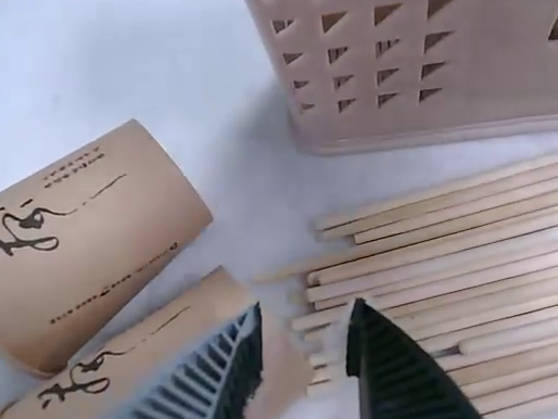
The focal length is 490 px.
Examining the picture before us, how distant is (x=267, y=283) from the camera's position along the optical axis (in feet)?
0.686

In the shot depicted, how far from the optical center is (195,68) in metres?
0.256

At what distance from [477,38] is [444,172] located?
6.5cm

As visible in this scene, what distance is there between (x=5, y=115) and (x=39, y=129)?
0.083 ft

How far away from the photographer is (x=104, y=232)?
0.172 metres

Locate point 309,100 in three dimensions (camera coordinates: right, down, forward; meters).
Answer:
(0.012, -0.042, 0.191)

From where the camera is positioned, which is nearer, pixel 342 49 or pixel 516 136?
pixel 342 49

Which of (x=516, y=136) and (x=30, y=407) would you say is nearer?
(x=30, y=407)

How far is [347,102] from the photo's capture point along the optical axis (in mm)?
194

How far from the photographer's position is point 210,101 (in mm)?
247

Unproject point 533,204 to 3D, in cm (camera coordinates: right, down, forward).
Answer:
(10.1, -0.2, 19.3)

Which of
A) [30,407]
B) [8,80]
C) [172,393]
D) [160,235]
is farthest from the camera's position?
[8,80]

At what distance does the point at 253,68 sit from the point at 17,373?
0.180 metres

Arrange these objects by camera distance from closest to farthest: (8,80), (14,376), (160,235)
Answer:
(160,235)
(14,376)
(8,80)

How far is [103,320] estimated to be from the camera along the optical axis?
187 millimetres

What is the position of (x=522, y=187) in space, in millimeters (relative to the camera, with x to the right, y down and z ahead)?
(98, -9, 197)

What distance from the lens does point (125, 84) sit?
0.262 meters

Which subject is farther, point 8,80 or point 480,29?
point 8,80

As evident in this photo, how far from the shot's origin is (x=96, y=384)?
14.8 centimetres

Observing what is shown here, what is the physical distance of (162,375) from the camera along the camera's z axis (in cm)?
10.1

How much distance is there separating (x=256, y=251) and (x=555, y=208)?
0.400 feet

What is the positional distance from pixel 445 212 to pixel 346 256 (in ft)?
0.145
